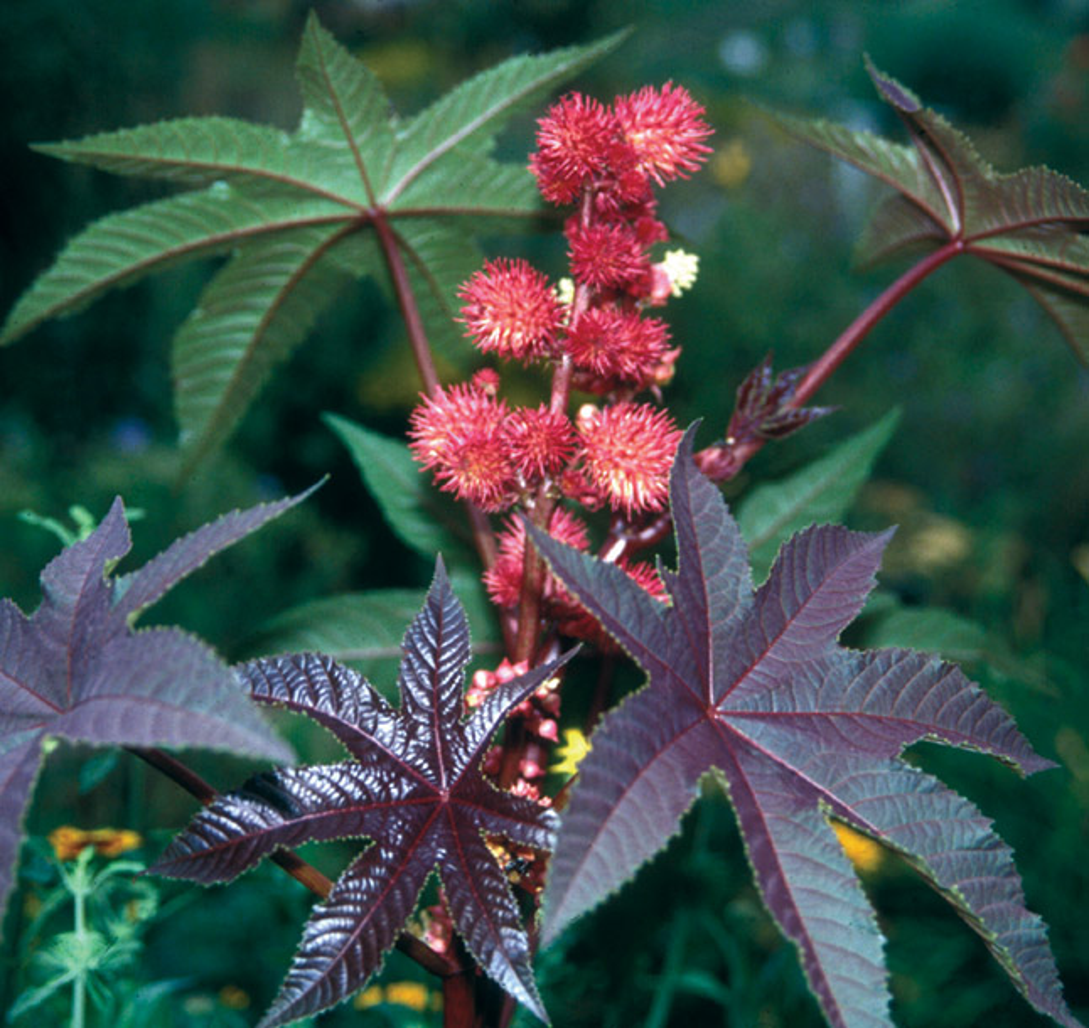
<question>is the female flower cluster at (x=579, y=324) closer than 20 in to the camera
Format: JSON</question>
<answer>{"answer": true}</answer>
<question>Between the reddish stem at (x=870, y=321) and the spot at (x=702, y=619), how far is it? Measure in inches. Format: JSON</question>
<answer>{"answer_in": 4.0}</answer>
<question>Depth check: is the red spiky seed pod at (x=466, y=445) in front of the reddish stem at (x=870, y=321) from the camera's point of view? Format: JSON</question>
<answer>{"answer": true}</answer>
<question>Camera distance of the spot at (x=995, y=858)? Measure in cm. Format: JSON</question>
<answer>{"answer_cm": 26.7}</answer>
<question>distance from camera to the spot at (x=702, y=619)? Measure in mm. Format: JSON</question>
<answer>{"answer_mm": 282}</answer>
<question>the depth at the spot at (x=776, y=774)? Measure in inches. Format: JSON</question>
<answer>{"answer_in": 10.7}</answer>
